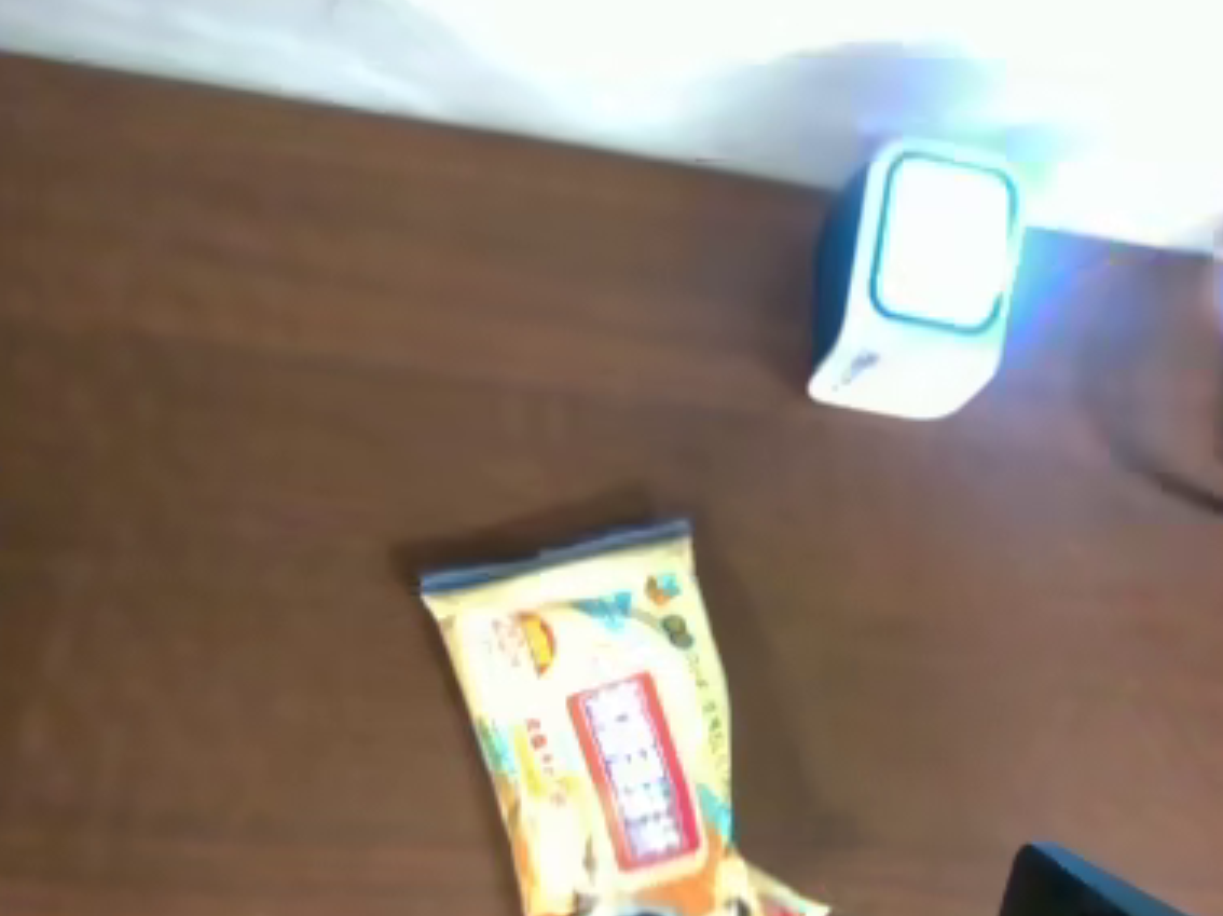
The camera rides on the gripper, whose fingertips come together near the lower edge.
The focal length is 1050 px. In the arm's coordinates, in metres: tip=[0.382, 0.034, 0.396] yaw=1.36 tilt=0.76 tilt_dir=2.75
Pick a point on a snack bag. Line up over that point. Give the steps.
Snack bag: pixel (577, 632)
Spot straight below the gripper: (337, 865)
Error right in the image ≈ 0.106 m
Error up in the image ≈ 0.108 m
Image right, in the arm's axes = (cos(yaw), sin(yaw)) = (cos(1.36), sin(1.36)) = (0.209, 0.978)
Image up, in the arm's axes = (-sin(yaw), cos(yaw)) = (-0.978, 0.209)
Move = error right × image right + error up × image up = 0.106 × (0.209, 0.978) + 0.108 × (-0.978, 0.209) = (-0.083, 0.126) m
Target = tip + move = (0.382, 0.034) + (-0.083, 0.126) = (0.299, 0.160) m
Distance to move = √((-0.083)² + 0.126²) = 0.151 m
Already lined up (within 0.02 m)? 0.151 ≥ 0.02, so no
